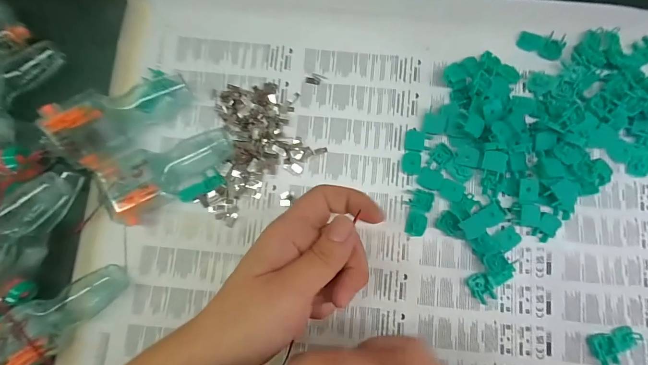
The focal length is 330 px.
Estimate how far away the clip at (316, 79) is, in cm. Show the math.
Edge pixels: (305, 82), (327, 79)
True span ≈ 2.3 cm
Apparent span = √((327 - 305)² + (82 - 79)²) = 22 px
Distance = focal length · true span / apparent span = 330 · 2.3 / 22 = 34.5 cm
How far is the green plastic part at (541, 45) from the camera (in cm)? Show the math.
Edge pixels: (516, 39), (563, 50)
True span ≈ 4.7 cm
Apparent span = √((563 - 516)² + (50 - 39)²) = 48 px
Distance = focal length · true span / apparent span = 330 · 4.7 / 48 = 32.3 cm
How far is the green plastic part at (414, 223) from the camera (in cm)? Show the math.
Edge pixels: (416, 210), (416, 236)
True span ≈ 2.5 cm
Apparent span = 236 - 210 = 26 px
Distance = focal length · true span / apparent span = 330 · 2.5 / 26 = 31.7 cm
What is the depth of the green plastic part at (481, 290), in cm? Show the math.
Edge pixels: (470, 275), (487, 304)
True span ≈ 3.0 cm
Apparent span = √((487 - 470)² + (304 - 275)²) = 34 px
Distance = focal length · true span / apparent span = 330 · 3.0 / 34 = 29.1 cm
